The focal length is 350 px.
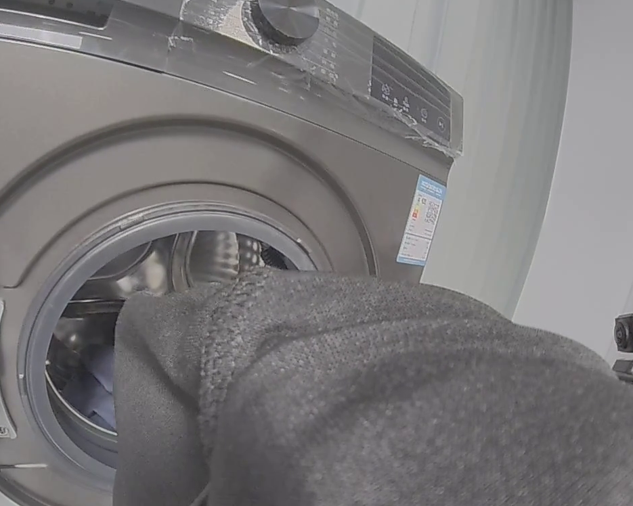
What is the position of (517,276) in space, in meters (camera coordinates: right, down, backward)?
(1.356, 0.144, -2.216)

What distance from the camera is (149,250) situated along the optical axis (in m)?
0.526

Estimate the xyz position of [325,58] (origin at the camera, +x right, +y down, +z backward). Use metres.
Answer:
(0.011, -0.177, -0.300)

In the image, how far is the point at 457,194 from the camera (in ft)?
4.804

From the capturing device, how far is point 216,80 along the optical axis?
9.91 inches

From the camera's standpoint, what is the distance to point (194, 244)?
1.898 ft

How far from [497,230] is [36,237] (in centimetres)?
201.1

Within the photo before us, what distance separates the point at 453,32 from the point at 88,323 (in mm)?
1532

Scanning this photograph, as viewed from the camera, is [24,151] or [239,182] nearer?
[24,151]

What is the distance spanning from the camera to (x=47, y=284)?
0.217 meters

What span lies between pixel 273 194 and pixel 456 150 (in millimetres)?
266

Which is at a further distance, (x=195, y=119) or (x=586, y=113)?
(x=586, y=113)

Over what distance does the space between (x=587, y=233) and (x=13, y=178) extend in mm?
2804

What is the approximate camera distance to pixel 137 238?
252 millimetres

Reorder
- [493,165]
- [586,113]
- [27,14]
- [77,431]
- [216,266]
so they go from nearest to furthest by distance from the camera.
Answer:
1. [27,14]
2. [77,431]
3. [216,266]
4. [493,165]
5. [586,113]

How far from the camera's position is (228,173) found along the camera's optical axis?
293mm

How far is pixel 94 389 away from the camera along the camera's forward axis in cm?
41.5

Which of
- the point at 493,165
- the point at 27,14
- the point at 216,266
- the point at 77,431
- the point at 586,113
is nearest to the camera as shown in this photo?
the point at 27,14

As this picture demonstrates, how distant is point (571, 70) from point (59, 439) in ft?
10.934

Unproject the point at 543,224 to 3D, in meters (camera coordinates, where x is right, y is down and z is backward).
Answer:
(1.630, -0.214, -2.307)

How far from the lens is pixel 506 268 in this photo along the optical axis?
204.4cm

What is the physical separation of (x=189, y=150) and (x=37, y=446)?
0.304 metres

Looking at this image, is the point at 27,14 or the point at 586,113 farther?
the point at 586,113
